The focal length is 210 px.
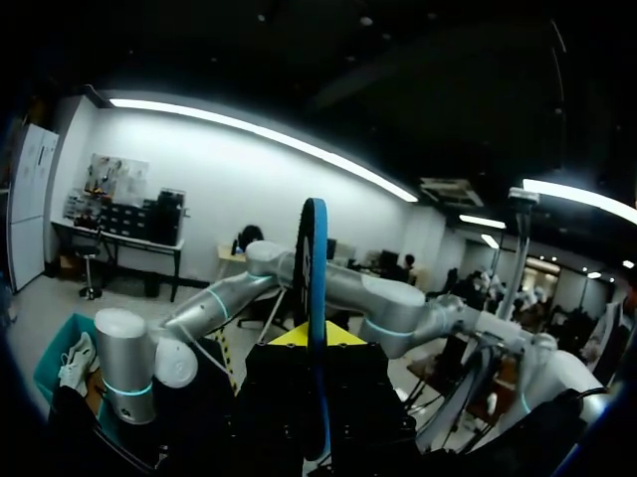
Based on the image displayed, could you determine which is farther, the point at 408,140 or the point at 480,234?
the point at 480,234

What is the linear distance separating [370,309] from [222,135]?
3.163 meters

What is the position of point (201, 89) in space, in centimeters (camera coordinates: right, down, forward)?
(-163.1, -213.6, 197.5)

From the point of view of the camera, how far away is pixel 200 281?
2816 millimetres

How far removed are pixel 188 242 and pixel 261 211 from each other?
121.7 centimetres

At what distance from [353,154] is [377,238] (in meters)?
1.878

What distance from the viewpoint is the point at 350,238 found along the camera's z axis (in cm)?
407.9

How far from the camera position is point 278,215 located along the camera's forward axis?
3.271 meters

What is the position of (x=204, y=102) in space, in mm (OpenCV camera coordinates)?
(-1561, -1921, 2061)

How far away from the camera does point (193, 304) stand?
1.270 ft

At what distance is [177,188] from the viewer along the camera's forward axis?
2382 millimetres

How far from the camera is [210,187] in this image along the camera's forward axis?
264.0cm

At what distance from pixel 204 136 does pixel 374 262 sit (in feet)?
13.294

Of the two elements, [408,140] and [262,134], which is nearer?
[262,134]

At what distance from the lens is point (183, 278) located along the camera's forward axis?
2.686 metres

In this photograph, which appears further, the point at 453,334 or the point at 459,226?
the point at 459,226

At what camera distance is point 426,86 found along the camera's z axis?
1.742 meters

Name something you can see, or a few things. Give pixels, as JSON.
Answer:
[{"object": "insole", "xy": [315, 258]}]
